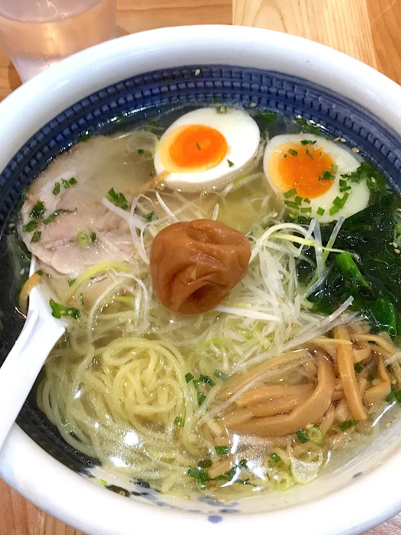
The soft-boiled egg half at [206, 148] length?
2.1 in

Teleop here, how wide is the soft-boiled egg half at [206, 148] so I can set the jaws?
1.5 in

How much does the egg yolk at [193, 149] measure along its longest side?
1.3 in

